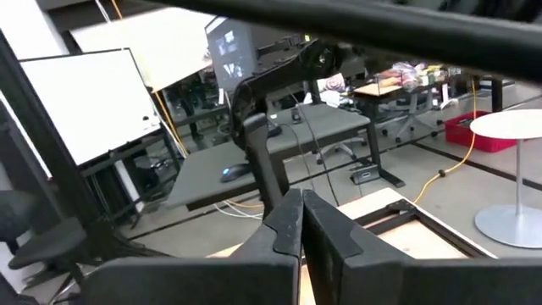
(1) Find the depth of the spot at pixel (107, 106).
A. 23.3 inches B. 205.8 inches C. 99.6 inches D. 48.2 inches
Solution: C. 99.6 inches
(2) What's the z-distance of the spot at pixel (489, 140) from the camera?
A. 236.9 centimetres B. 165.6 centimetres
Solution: A. 236.9 centimetres
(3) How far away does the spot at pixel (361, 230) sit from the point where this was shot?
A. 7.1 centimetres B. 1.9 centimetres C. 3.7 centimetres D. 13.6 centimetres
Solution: A. 7.1 centimetres
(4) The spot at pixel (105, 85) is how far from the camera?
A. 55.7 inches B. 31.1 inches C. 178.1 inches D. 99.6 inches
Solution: D. 99.6 inches
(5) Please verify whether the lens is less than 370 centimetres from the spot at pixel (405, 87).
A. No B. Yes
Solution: B. Yes
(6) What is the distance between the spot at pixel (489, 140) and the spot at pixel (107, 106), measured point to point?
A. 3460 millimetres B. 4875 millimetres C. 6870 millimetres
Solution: A. 3460 millimetres
